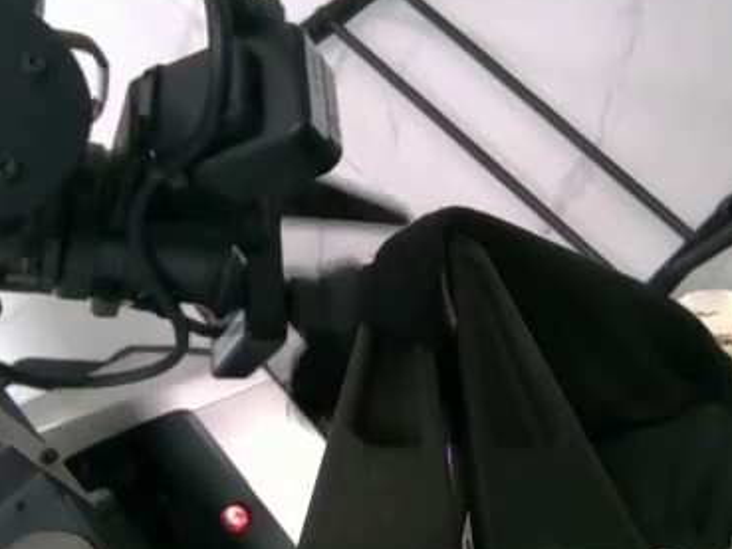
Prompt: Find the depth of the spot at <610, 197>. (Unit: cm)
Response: It's 106.9 centimetres away.

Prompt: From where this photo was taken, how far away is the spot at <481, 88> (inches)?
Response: That's 44.2 inches.

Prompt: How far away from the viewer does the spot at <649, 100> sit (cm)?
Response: Close to 112.6 centimetres.

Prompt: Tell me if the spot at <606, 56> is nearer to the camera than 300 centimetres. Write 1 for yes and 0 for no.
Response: 1

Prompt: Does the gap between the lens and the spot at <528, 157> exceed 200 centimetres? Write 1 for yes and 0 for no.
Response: 0

